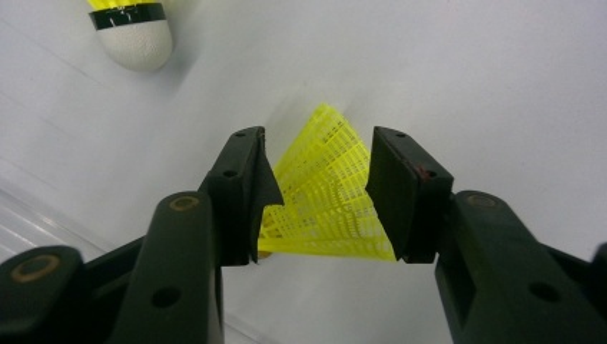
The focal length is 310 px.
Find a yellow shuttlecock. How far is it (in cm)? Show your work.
Location: (325, 224)
Endpoints: (326, 254), (336, 111)
Size in the image = √((336 − 326)² + (254 − 111)²) = 143 px
Real size ≈ 6.8 cm
Depth = focal length × real size / size in the image = 310 × 6.8 / 143 = 14.7 cm
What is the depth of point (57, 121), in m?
0.146
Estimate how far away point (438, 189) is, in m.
0.077
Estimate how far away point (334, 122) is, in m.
0.144
